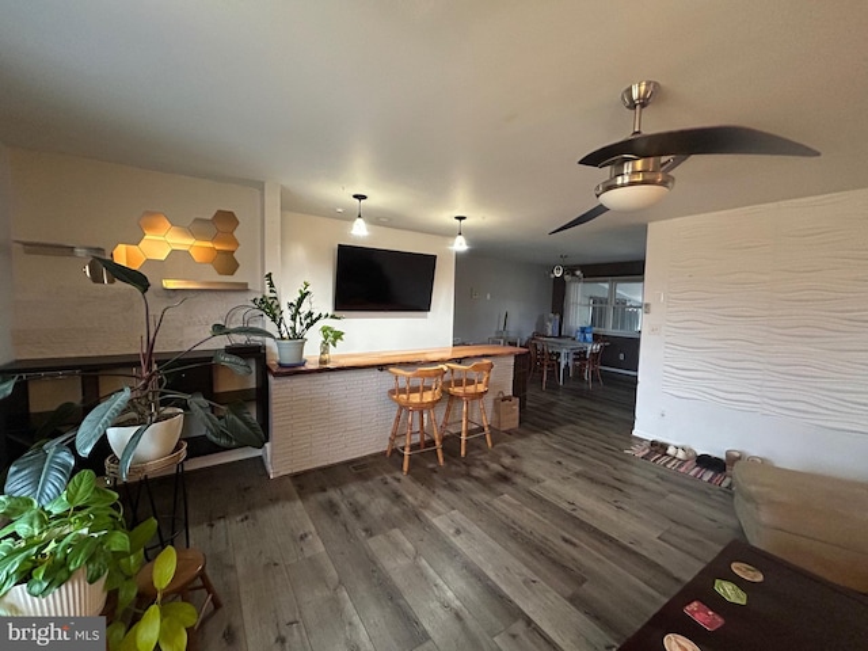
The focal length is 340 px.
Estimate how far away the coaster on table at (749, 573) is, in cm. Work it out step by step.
Edges: (730, 565), (763, 579)
True size: about 14.4 cm
Size in pixels = sqrt((763 - 730)^2 + (579 - 565)^2) = 36 px
Distance from the camera = focal length * true size / size in pixels = 340 * 14.4 / 36 = 136.0 cm
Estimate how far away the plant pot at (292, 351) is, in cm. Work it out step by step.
Edges: (275, 341), (305, 341)
True size: about 24.7 cm
Size in pixels = 305 - 275 = 30 px
Distance from the camera = focal length * true size / size in pixels = 340 * 24.7 / 30 = 279.9 cm
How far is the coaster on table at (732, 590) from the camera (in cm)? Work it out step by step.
Edges: (714, 581), (747, 602)
True size: about 14.3 cm
Size in pixels = sqrt((747 - 714)^2 + (602 - 581)^2) = 39 px
Distance from the camera = focal length * true size / size in pixels = 340 * 14.3 / 39 = 124.7 cm
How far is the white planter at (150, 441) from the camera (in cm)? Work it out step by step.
Edges: (107, 438), (183, 426)
True size: about 34.7 cm
Size in pixels = sqrt((183 - 107)^2 + (438 - 426)^2) = 77 px
Distance from the camera = focal length * true size / size in pixels = 340 * 34.7 / 77 = 153.2 cm
